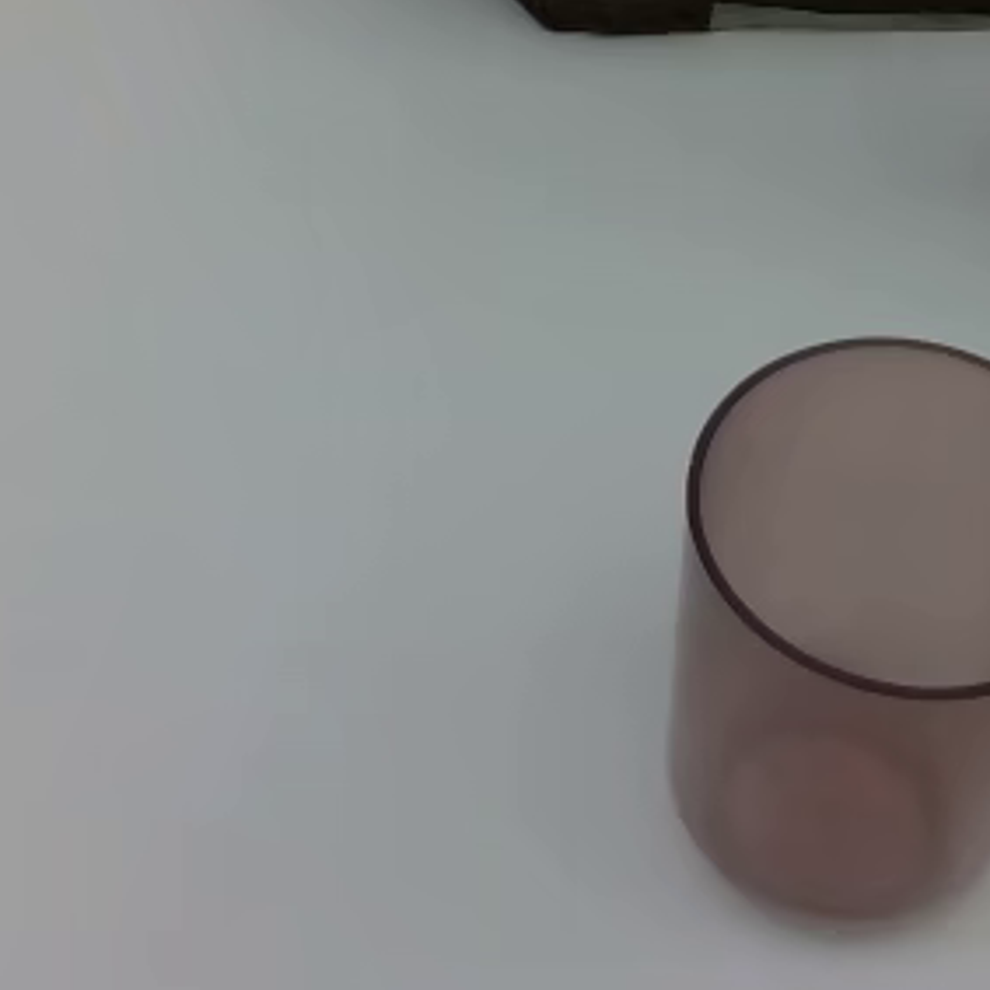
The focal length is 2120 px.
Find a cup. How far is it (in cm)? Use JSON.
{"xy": [907, 526], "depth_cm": 37.9}
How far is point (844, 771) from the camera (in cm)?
33.0
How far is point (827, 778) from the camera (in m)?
0.334
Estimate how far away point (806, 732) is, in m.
0.326
